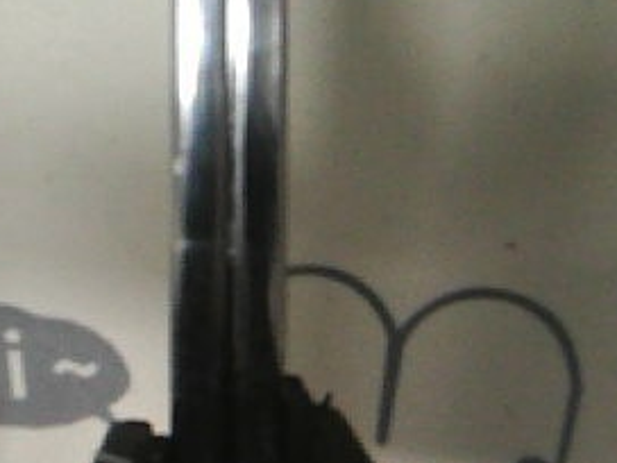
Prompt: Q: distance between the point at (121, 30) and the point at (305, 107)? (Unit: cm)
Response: 2.4 centimeters

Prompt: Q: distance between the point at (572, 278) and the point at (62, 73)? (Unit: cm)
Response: 6.7 centimeters

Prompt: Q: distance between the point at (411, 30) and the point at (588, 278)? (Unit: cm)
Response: 3.7 centimeters

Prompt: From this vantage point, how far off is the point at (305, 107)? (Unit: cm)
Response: 13.5 centimeters

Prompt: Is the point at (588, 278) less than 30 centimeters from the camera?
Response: Yes

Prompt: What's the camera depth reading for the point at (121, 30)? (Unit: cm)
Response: 13.4 centimeters

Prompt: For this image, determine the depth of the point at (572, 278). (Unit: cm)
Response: 13.8 centimeters

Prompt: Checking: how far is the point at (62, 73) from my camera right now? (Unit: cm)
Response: 13.7 centimeters

